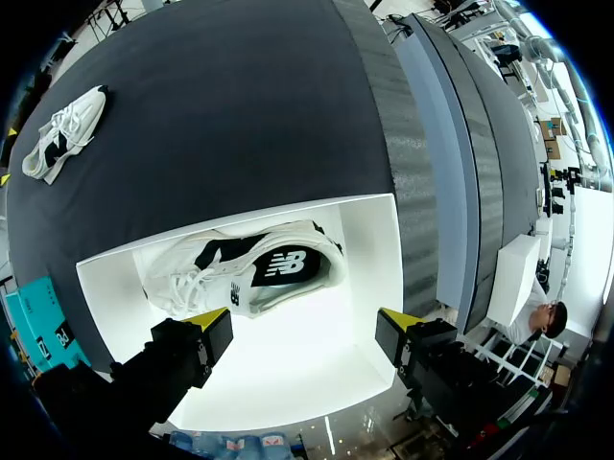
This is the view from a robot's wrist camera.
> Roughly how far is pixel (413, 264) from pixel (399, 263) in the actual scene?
That's roughly 22.4 centimeters.
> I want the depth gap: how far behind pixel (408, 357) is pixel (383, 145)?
Looks like 26.8 centimeters.
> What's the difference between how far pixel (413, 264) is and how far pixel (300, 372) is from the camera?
Just about 6.0 centimeters.
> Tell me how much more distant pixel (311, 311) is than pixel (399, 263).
13.5 centimeters behind.
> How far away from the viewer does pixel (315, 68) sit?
Depth: 28.4 centimeters.
